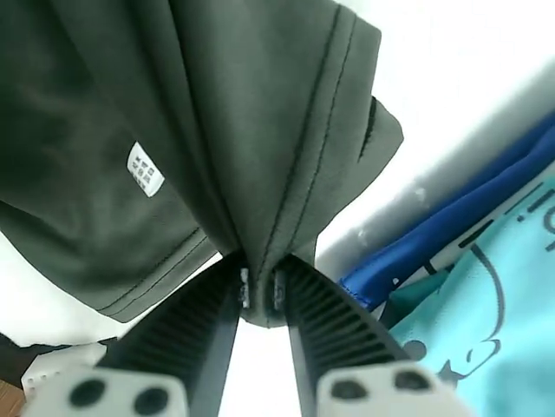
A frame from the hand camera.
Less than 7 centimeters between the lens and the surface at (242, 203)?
No

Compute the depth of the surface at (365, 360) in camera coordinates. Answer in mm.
85 millimeters

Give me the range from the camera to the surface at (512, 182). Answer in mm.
167 millimeters

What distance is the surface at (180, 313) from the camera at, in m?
0.100 meters

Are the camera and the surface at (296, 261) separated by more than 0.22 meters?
No

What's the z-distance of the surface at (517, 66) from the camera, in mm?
166 millimeters

